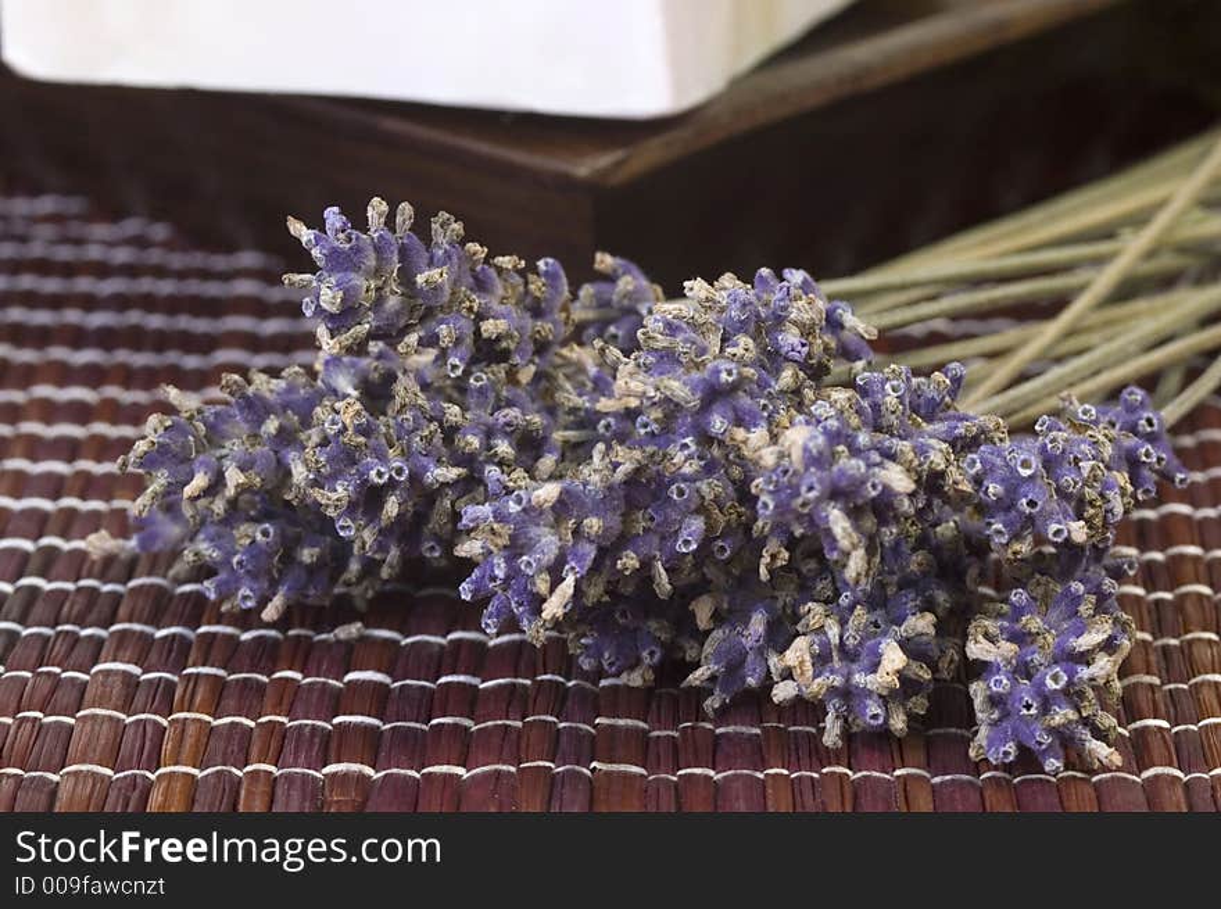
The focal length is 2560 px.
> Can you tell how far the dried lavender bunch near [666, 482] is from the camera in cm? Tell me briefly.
The dried lavender bunch near [666, 482] is at a depth of 20.9 cm.
